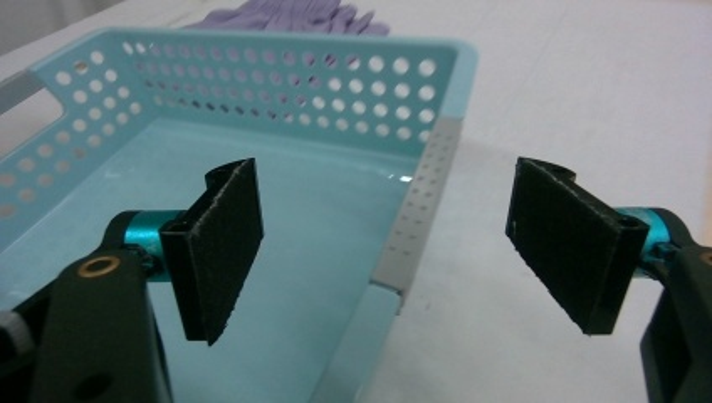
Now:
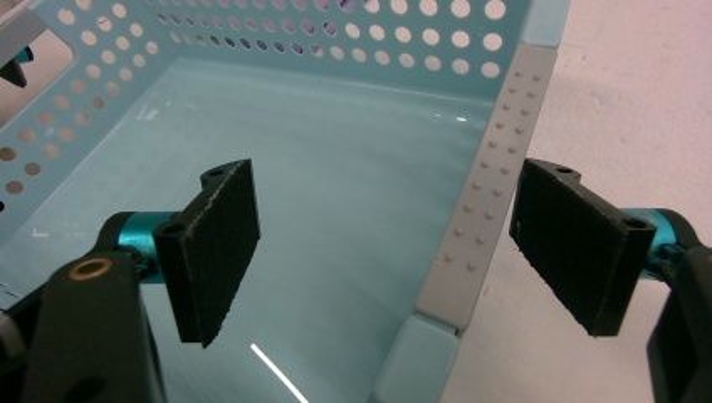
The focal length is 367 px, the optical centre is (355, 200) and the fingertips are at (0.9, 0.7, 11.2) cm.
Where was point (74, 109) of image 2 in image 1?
[56, 158]
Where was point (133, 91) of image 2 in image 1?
[113, 144]
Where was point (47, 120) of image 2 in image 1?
[29, 166]
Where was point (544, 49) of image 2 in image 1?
[454, 119]
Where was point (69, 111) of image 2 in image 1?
[51, 159]
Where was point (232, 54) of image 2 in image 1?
[210, 117]
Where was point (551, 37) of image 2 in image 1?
[458, 112]
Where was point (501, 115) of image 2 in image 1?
[426, 160]
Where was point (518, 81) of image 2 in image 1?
[437, 139]
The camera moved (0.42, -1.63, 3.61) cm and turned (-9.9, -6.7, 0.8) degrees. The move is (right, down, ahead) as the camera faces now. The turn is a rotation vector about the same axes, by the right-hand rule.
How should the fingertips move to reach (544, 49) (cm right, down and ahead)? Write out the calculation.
Match in image 1: (454, 119)
Lens distortion: small
Without the rotation = (454, 119) rotated by (9.9, 6.7, -0.8) degrees = (507, 42)
Disparity in x = 507 - 544 = -37 px
Pixels from centre = 507 - 355 = 152 px
Depth = (focal length * move right - pixels from centre * move ahead) / disparity = (367 * 0.42 - 152 * 3.61) / (-37) = (154.14 - 548.72) / (-37) = -394.58 / (-37) = 10.7 cm
Right of the camera = (x - centre x) * depth / focal length = (544 - 355) * 10.7 / 367 = 5.5 cm
Down from the camera = (y - centre y) * depth / focal length = (49 - 200) * 10.7 / 367 = -4.4 cm
From the fingertips = (right, down, depth) - fingertips = (5.5, -4.4, 10.7) - (0.9, 0.7, 11.2) = (4.6, -5.1, -0.5) cm
Is that point where the fingertips would close? no
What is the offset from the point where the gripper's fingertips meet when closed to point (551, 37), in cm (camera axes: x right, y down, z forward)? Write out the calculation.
Match in image 1: (458, 112)
Lens distortion: small
Without the rotation = (458, 112) rotated by (9.9, 6.7, -0.8) degrees = (512, 34)
Disparity in x = 512 - 551 = -39 px
Pixels from centre = 512 - 355 = 157 px
Depth = (focal length * move right - pixels from centre * move ahead) / disparity = (367 * 0.42 - 157 * 3.61) / (-39) = (154.14 - 566.77) / (-39) = -412.63 / (-39) = 10.6 cm
Right of the camera = (x - centre x) * depth / focal length = (551 - 355) * 10.6 / 367 = 5.7 cm
Down from the camera = (y - centre y) * depth / focal length = (37 - 200) * 10.6 / 367 = -4.7 cm
From the fingertips = (right, down, depth) - fingertips = (5.7, -4.7, 10.6) - (0.9, 0.7, 11.2) = (4.8, -5.4, -0.6) cm
Is that point where the fingertips would close? no
